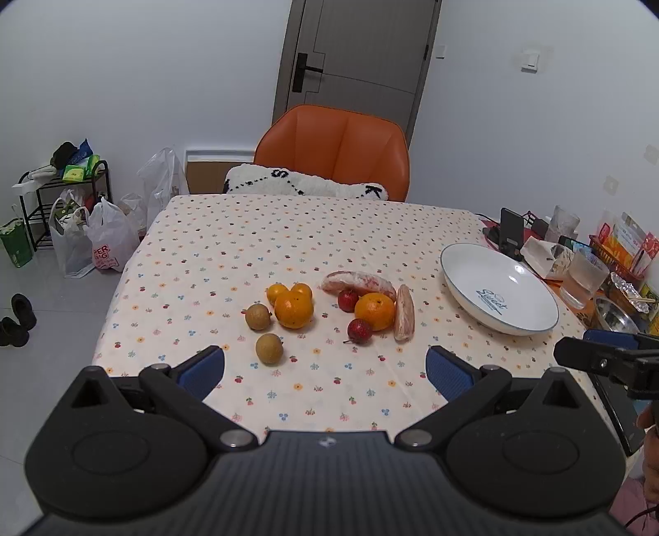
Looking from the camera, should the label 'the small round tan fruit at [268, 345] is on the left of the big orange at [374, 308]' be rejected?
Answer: no
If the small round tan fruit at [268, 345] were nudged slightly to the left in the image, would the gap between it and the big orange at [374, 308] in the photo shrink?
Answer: no
